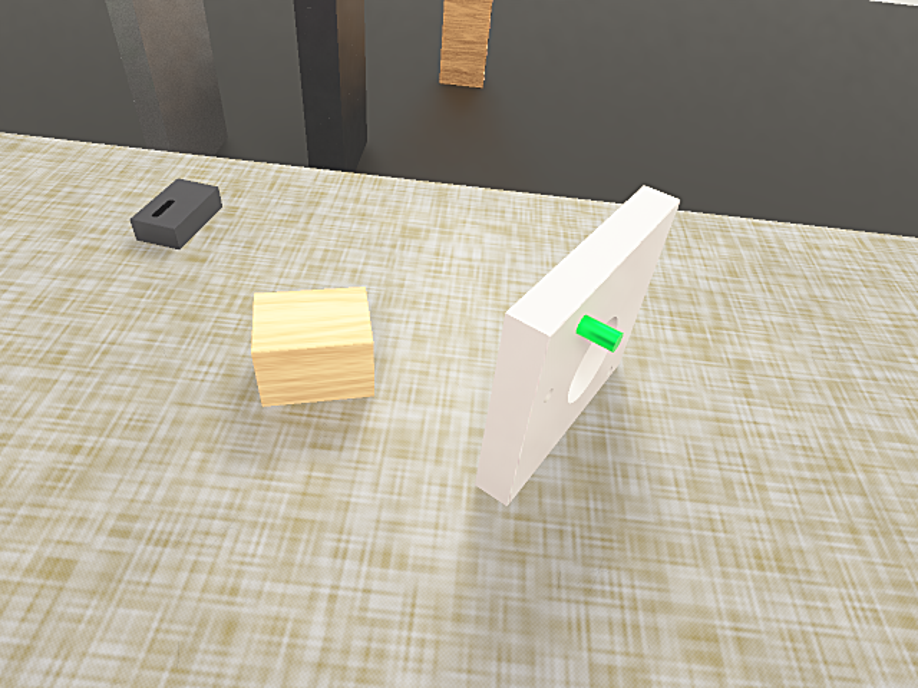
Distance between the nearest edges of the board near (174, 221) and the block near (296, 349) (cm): 12.7
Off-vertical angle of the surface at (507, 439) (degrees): 0
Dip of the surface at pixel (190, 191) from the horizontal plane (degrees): 0
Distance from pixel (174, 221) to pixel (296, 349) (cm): 19.2
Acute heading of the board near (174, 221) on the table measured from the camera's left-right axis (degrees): 76
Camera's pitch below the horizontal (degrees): 44
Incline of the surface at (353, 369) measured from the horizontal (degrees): 90
